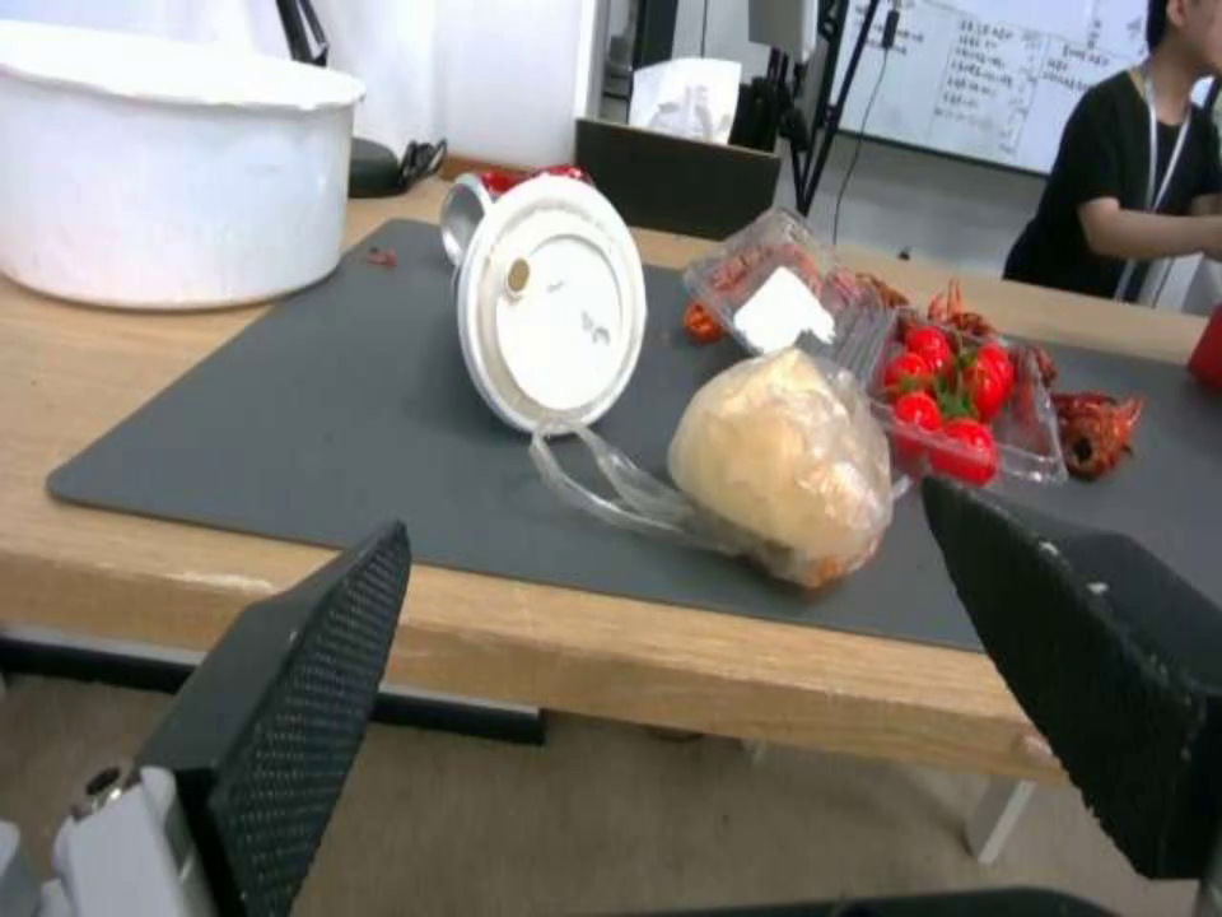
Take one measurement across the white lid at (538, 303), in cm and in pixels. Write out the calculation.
Real size ≈ 8.8 cm
Opposite edges: (458, 311), (645, 293)
Size in pixels = √((645 − 458)² + (311 − 293)²) = 188 px
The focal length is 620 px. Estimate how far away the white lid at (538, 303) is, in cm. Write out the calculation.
Depth = focal length × real size / size in pixels = 620 × 8.8 / 188 = 29.0 cm
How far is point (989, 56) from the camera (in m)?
2.308
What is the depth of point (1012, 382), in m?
0.409
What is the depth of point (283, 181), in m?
0.348
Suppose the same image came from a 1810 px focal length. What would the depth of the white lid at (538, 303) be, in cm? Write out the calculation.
Depth = focal length × real size / size in pixels = 1810 × 8.8 / 188 = 84.7 cm
